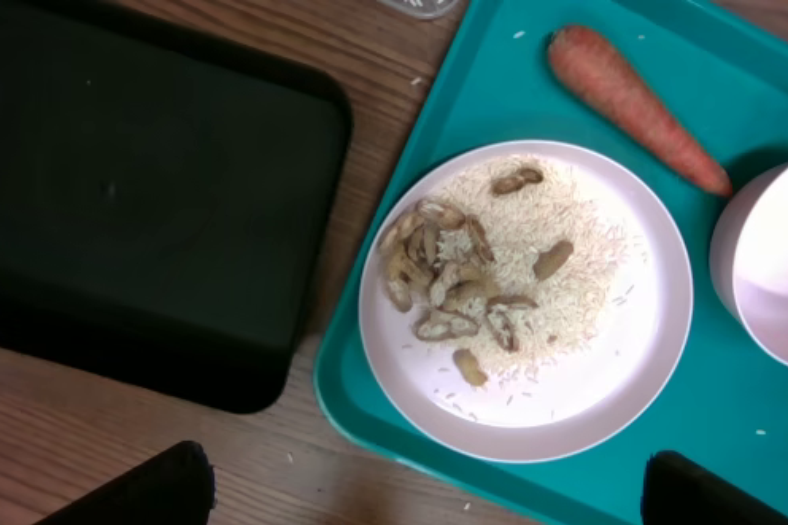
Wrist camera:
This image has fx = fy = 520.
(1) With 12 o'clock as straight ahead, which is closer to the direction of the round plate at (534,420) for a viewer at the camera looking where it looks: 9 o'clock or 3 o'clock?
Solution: 3 o'clock
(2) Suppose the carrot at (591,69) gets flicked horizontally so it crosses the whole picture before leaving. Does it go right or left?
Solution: left
